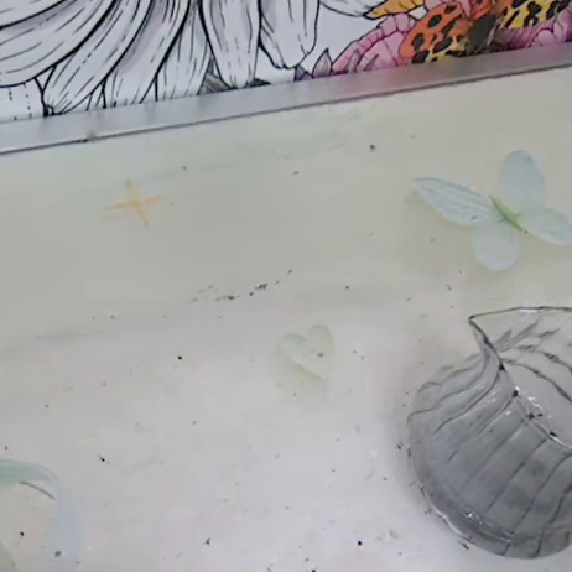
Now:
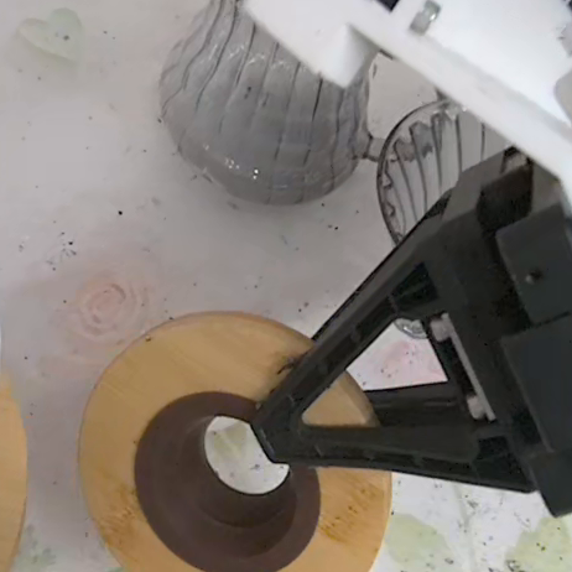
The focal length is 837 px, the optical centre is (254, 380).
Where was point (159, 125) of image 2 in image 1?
[400, 454]
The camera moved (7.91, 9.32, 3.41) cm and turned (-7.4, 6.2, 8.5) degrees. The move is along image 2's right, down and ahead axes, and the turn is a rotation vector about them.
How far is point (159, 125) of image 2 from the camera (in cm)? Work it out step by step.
Match in image 1: (400, 454)
Lens distortion: small, but non-square pixels can throw off triangulation
Estimated depth: about 43.7 cm
